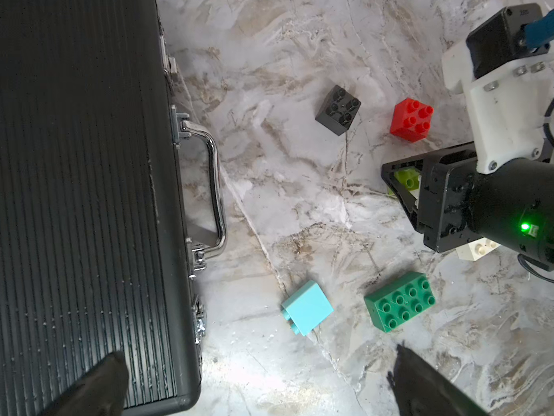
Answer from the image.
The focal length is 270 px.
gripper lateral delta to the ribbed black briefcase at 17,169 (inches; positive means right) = -6.2
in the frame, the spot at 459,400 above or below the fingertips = below
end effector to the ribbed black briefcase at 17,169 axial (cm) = 10.6
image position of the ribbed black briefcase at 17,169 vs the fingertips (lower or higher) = higher
